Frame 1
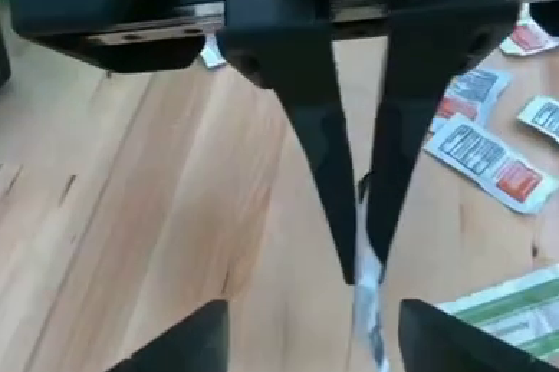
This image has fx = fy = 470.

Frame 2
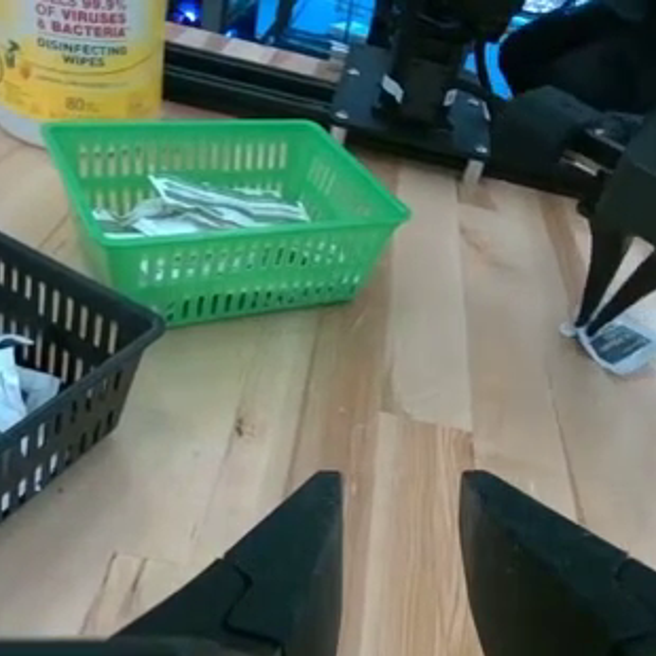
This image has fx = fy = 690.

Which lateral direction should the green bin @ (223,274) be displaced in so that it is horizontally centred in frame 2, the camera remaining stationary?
right
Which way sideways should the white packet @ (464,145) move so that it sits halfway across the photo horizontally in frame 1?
left
